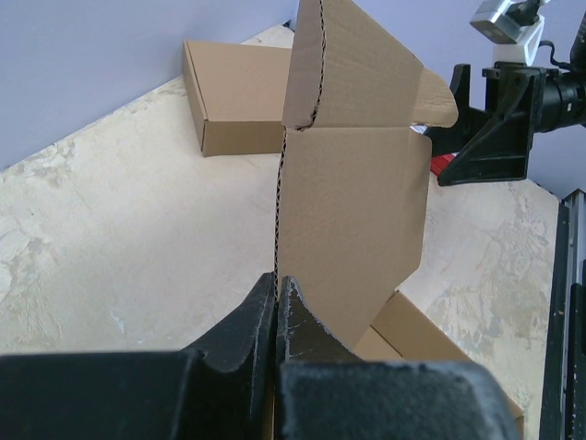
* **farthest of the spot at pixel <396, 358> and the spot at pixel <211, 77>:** spot at pixel <211, 77>
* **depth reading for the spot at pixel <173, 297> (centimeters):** 40
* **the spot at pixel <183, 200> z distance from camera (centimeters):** 47
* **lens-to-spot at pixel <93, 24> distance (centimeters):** 42
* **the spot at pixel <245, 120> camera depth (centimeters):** 50
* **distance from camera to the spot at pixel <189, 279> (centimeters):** 41
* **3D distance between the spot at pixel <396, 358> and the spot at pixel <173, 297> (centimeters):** 27
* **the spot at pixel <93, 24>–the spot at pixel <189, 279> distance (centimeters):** 32
